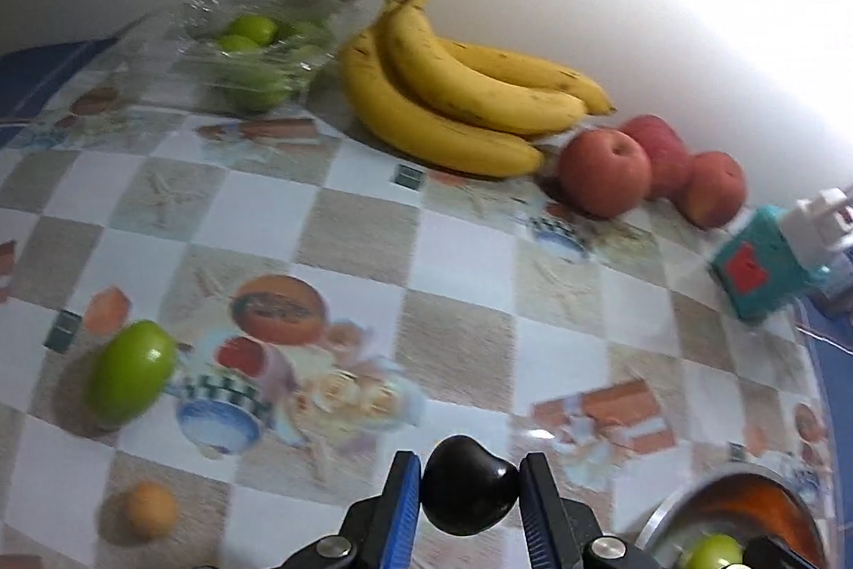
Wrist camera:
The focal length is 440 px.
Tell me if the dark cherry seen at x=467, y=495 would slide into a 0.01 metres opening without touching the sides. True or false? False
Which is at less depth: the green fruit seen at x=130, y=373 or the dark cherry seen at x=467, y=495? The dark cherry sits closer.
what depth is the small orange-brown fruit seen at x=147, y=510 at The depth is 0.141 metres.
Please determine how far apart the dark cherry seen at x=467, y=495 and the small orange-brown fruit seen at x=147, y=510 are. Somewhere around 0.138 metres.
